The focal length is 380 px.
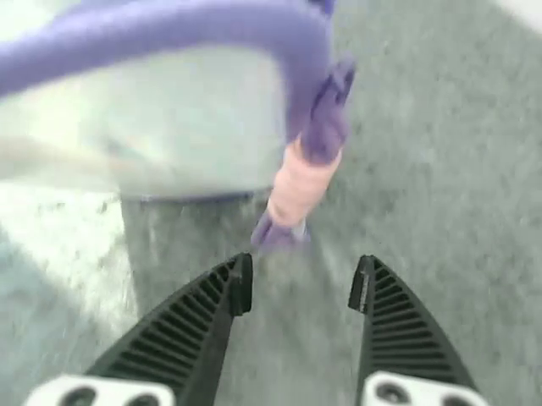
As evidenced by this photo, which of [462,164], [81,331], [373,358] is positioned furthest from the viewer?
[462,164]

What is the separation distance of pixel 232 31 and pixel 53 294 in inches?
8.55

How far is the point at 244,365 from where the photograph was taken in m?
0.23

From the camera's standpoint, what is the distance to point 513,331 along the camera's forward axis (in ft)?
0.80

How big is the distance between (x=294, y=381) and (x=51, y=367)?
0.14 metres

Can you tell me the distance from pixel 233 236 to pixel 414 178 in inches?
5.28

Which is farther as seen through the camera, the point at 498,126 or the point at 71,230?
the point at 498,126

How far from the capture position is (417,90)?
0.962 ft

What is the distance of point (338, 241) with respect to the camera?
25.4cm

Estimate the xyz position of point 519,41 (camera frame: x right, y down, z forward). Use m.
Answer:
(0.197, -0.134, 0.314)

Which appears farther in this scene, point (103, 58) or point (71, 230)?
point (71, 230)

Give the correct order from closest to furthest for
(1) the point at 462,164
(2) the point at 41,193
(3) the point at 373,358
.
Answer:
(3) the point at 373,358 < (2) the point at 41,193 < (1) the point at 462,164

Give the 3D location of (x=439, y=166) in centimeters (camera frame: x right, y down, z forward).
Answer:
(11.5, -2.7, 27.6)

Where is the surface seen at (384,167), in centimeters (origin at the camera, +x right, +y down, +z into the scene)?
(7.4, -2.5, 27.2)

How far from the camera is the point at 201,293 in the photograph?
10.9 centimetres

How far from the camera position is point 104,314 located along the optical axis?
9.08 inches

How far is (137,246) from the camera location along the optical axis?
24.4 cm

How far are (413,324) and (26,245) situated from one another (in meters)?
0.24

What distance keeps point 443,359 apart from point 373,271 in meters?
0.04

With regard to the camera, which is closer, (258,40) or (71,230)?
(258,40)

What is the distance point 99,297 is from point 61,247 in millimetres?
41

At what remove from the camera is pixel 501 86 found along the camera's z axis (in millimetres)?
300

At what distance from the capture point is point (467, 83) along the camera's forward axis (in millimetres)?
298
